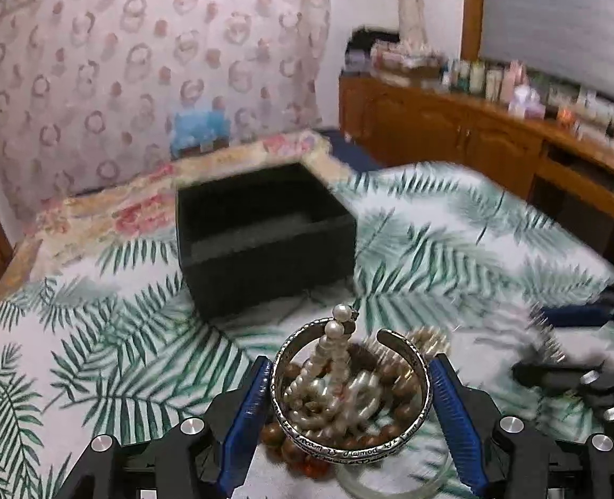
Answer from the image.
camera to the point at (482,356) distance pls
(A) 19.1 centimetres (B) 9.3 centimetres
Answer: (A)
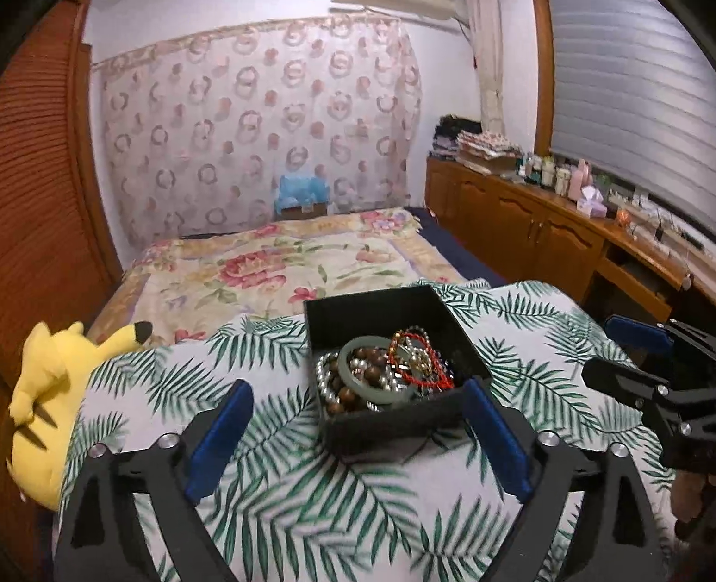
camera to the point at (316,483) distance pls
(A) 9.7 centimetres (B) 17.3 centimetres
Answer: (B)
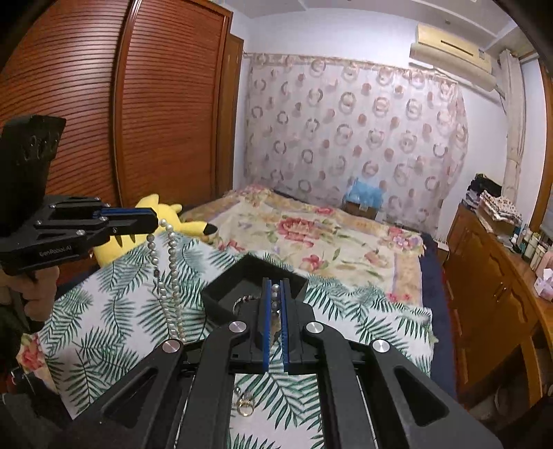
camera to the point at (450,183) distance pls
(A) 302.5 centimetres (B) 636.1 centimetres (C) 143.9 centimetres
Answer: (C)
